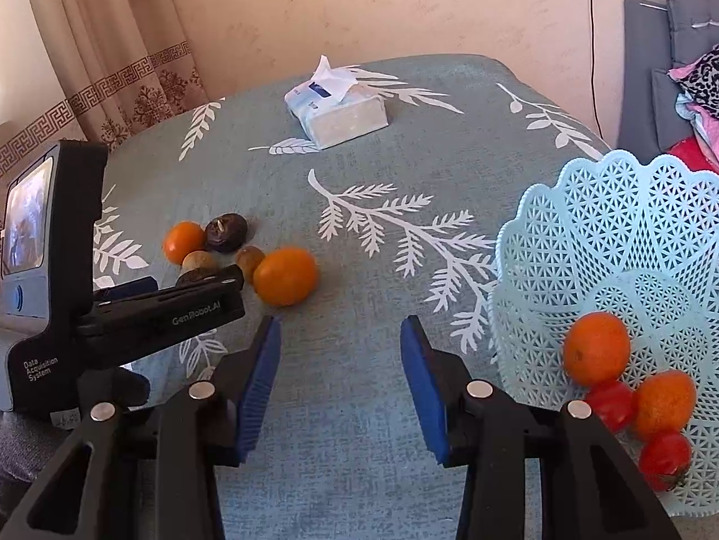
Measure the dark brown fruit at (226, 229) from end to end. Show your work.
True size ≈ 3.4 cm
Edges: (226, 213), (226, 252)
Size in pixels = 252 − 213 = 39 px
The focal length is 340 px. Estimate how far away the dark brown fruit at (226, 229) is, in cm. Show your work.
Distance from the camera = focal length × true size / size in pixels = 340 × 3.4 / 39 = 29.6 cm
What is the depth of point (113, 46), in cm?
62.9
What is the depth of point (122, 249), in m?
0.34
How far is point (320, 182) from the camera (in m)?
0.33
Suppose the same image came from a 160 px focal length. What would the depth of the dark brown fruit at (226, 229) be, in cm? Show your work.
Distance from the camera = focal length × true size / size in pixels = 160 × 3.4 / 39 = 13.9 cm
